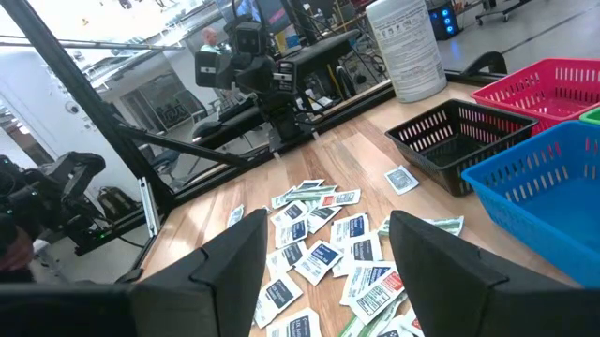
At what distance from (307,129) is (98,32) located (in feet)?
11.645

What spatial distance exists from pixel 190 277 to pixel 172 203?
2.549 ft

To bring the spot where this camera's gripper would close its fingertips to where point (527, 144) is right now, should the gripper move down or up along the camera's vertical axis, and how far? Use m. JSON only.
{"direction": "up", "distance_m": 0.041}

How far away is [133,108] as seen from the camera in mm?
3353

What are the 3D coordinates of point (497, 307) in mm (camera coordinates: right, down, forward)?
(37, 26, 57)

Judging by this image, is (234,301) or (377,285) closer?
(234,301)

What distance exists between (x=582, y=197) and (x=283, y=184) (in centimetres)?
40.7

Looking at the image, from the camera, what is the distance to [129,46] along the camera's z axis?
10.615 feet

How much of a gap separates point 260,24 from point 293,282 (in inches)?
17.15

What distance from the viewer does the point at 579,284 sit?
0.205m

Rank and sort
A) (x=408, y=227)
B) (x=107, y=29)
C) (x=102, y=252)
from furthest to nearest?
1. (x=107, y=29)
2. (x=102, y=252)
3. (x=408, y=227)

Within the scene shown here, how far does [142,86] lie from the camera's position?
3.356 m

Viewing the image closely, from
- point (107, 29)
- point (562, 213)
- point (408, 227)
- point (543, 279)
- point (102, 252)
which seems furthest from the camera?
point (107, 29)

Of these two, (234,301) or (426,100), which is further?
(426,100)

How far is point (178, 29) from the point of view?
3442mm

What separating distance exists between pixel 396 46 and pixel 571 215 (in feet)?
1.472

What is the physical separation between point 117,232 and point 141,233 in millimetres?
92

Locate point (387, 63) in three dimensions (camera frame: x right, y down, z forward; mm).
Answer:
(185, -223, 635)

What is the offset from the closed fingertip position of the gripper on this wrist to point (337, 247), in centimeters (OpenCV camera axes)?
(3.4, 7.1, 23.9)

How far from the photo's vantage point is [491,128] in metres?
0.366

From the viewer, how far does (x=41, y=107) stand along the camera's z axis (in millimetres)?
2539

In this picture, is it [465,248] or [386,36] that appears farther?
[386,36]

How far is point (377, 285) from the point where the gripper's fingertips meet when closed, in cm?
20.2

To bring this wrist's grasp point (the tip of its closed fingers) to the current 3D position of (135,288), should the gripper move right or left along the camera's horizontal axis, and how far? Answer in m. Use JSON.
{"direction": "left", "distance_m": 0.030}

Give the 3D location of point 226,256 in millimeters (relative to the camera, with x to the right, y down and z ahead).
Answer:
(-17, 20, 70)

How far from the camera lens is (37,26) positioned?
0.605 m

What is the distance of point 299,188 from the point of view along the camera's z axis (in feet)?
1.694
